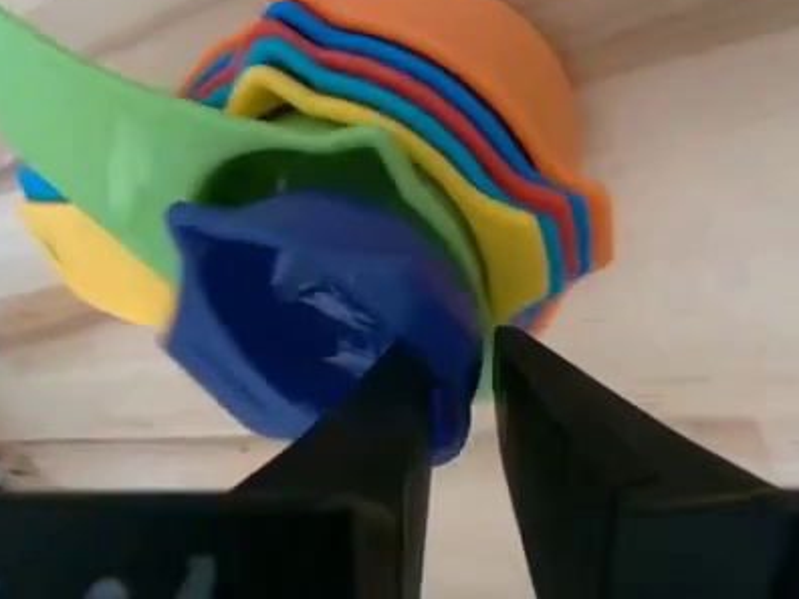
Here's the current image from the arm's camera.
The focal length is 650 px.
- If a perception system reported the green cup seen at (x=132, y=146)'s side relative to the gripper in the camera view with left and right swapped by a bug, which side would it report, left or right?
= right
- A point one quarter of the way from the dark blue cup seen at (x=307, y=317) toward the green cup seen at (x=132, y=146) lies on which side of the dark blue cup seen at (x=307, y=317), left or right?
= left
